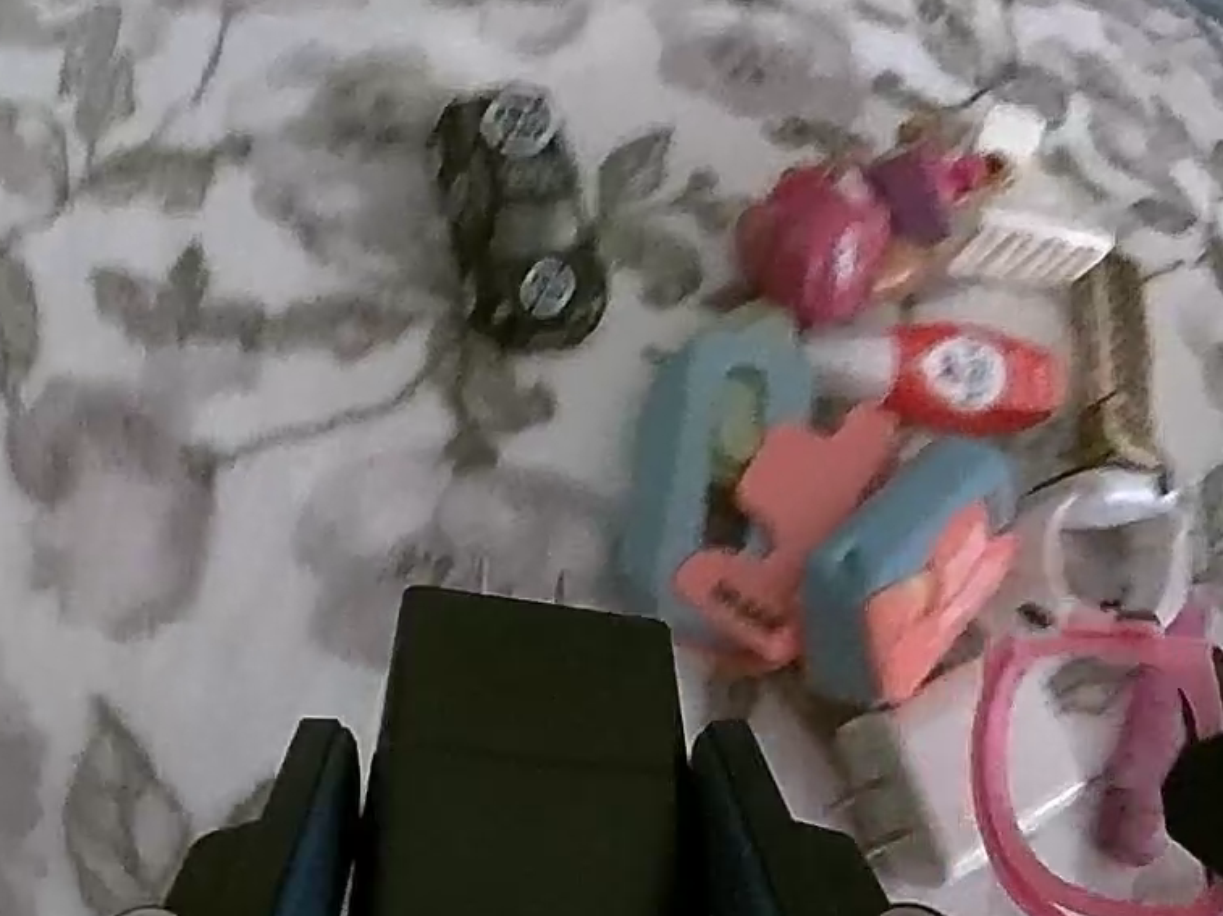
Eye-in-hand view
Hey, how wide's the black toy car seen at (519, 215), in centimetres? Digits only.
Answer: 3.3
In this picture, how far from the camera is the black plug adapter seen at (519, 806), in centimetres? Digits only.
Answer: 10.9
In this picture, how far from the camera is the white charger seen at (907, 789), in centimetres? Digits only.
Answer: 18.9
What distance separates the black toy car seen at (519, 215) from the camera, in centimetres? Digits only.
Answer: 22.7
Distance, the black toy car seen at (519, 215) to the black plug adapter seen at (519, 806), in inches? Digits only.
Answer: 6.1
